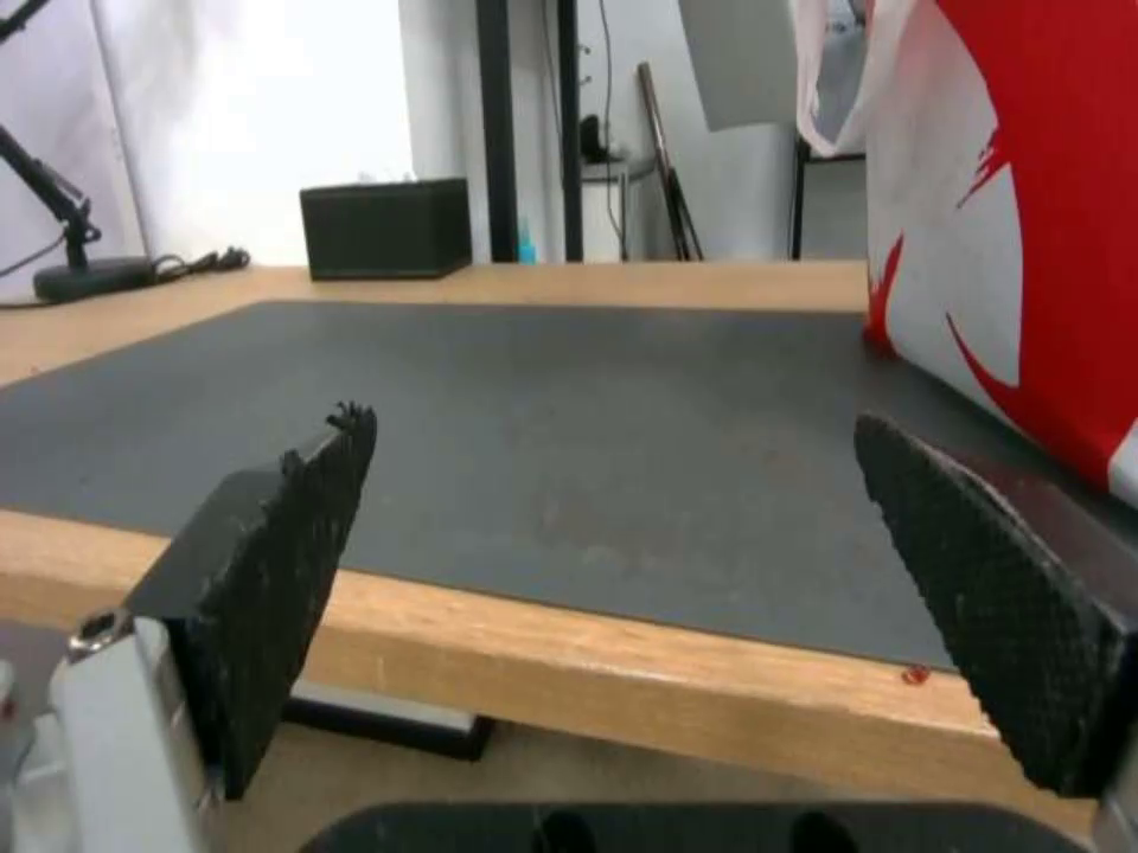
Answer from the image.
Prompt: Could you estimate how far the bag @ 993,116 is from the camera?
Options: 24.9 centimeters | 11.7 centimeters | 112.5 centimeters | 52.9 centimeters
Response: 24.9 centimeters

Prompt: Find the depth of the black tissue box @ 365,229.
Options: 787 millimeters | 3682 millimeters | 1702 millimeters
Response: 787 millimeters

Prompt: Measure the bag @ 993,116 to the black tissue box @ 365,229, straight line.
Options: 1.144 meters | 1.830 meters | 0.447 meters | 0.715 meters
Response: 0.715 meters

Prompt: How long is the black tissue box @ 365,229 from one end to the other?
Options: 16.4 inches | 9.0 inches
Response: 9.0 inches

